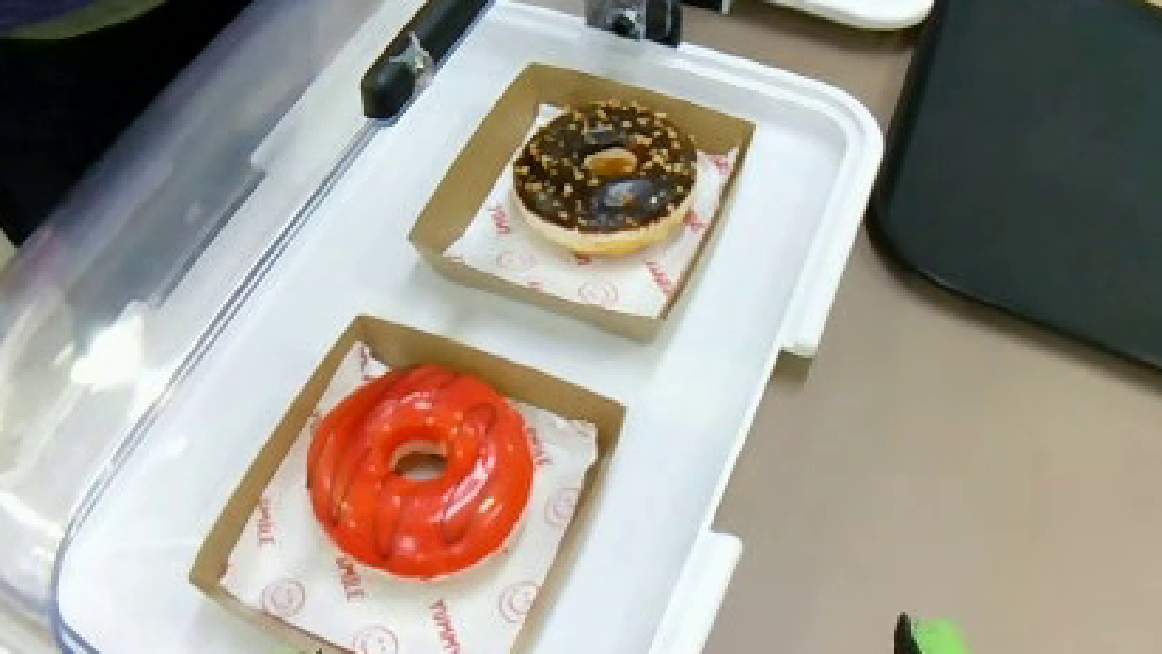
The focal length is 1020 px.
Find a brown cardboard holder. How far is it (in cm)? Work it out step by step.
Pixel: (404, 345)
Edge pixels: (272, 435), (562, 580)
Apparent size = sqrt((562 - 272)**2 + (580 - 435)**2) = 324 px
Real size ~ 13.9 cm
Distance = focal length * real size / apparent size = 1020 * 13.9 / 324 = 43.8 cm
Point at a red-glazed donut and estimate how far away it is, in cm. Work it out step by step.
Pixel: (410, 528)
Edge pixels: (308, 472), (531, 472)
Apparent size = 531 - 308 = 223 px
Real size ~ 9.1 cm
Distance = focal length * real size / apparent size = 1020 * 9.1 / 223 = 41.6 cm
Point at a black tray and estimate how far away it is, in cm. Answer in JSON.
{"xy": [1081, 181], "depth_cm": 53.5}
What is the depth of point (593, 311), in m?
0.460
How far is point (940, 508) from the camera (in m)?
0.430
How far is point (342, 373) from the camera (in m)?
0.450
